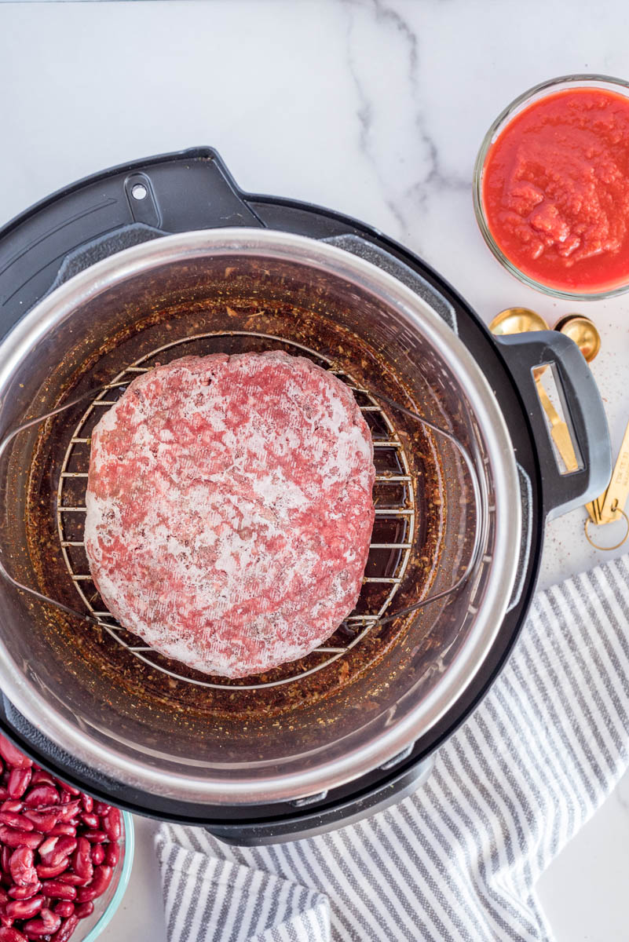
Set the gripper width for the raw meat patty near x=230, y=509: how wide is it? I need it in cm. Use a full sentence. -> The physical width of the raw meat patty near x=230, y=509 comes out to 13.5 cm.
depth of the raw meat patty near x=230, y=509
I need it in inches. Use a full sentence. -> The distance between the lens and the raw meat patty near x=230, y=509 is 23.7 in.
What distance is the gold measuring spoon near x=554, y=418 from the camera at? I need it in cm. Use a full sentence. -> The range from the camera to the gold measuring spoon near x=554, y=418 is 69.2 cm.
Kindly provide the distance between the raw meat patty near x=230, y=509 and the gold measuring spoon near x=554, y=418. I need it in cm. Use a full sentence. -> As the crow flies, the raw meat patty near x=230, y=509 to the gold measuring spoon near x=554, y=418 is 19.7 cm.
